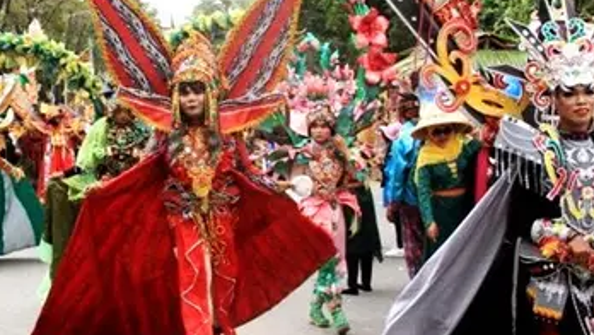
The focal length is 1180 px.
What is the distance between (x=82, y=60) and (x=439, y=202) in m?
6.51

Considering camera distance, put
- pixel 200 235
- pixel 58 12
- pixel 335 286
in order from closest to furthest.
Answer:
pixel 200 235 → pixel 335 286 → pixel 58 12

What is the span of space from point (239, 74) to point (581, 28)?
328 centimetres

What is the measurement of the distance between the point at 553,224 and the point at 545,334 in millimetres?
540

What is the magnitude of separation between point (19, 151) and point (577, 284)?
1299 centimetres

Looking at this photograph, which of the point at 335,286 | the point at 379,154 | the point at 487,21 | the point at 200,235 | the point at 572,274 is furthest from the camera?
the point at 487,21

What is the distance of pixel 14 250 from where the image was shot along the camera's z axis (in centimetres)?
1466

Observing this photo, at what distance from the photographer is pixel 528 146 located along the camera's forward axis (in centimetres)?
530

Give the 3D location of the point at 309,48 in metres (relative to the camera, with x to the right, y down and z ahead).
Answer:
(0.15, -1.47, 14.63)

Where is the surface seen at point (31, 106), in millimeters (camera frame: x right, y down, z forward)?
(-3404, -779, 14862)

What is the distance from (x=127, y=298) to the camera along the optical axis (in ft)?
27.3

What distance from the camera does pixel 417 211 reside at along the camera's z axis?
1096 centimetres

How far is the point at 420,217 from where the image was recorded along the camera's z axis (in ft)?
35.9

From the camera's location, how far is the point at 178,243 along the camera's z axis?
7806 millimetres

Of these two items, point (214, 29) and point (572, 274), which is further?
point (214, 29)

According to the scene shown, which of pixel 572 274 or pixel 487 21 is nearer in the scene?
pixel 572 274

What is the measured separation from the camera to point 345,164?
33.7 feet

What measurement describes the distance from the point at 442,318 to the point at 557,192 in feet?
2.81

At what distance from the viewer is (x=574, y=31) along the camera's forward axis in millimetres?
5359

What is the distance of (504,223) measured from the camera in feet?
18.0

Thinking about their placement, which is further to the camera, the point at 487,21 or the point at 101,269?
the point at 487,21

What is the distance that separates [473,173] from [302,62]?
5.56 meters

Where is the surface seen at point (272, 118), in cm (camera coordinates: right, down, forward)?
(-20, -38, 920)
